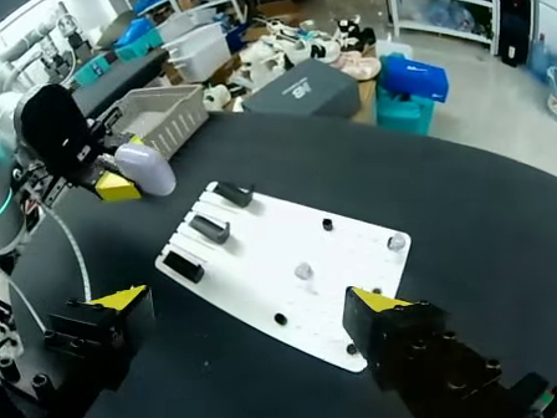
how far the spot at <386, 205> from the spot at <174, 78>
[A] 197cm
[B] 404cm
A
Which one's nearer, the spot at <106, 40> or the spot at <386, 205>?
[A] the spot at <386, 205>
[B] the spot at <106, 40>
A
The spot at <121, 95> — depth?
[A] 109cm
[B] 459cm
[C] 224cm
A
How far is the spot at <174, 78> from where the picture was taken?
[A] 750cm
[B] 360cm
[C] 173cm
C
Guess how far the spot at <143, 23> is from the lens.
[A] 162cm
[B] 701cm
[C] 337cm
A
